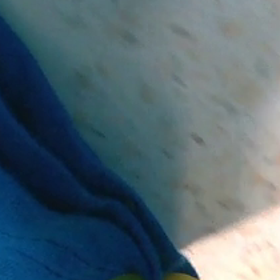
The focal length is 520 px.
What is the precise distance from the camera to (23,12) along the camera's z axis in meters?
0.080

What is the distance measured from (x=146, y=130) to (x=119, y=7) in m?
0.022

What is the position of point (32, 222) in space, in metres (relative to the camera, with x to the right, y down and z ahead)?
(-0.019, 0.014, 0.094)

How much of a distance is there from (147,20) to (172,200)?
3.5cm

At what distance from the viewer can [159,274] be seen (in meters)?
0.092

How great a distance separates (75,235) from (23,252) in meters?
0.010

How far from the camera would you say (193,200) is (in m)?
0.098

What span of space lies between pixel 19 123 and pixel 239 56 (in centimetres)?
3.8

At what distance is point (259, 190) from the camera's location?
97 millimetres

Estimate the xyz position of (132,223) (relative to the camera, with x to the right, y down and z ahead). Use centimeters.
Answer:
(-0.1, 1.5, 9.5)

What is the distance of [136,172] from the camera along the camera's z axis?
95 millimetres

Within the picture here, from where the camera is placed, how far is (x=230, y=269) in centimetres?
10.6

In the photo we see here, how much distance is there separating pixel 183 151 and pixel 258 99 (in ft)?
0.052

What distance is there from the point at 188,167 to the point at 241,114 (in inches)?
0.54

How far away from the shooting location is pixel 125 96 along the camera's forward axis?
0.088 meters

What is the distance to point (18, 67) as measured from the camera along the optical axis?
8.3 centimetres

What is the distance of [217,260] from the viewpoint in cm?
10.5

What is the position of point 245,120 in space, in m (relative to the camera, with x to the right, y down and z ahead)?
(0.018, -0.003, 0.090)
